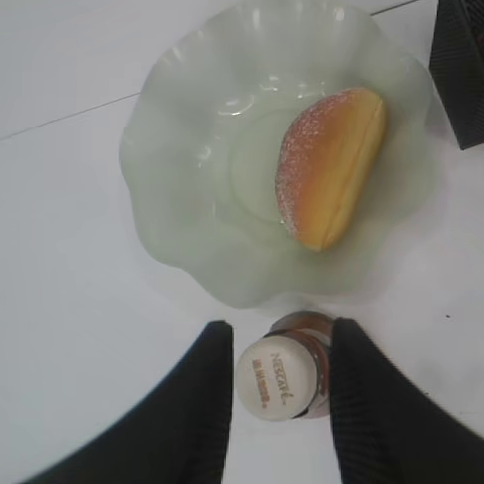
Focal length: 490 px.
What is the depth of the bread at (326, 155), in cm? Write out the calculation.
Actual size ≈ 10.6 cm
Opposite edges: (293, 235), (354, 89)
Size in pixels = √((354 − 293)² + (235 − 89)²) = 158 px
Depth = focal length × actual size ÷ size in pixels = 490 × 10.6 ÷ 158 = 32.9 cm
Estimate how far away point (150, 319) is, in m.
0.387
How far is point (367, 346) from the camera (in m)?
0.104
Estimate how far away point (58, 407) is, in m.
0.391
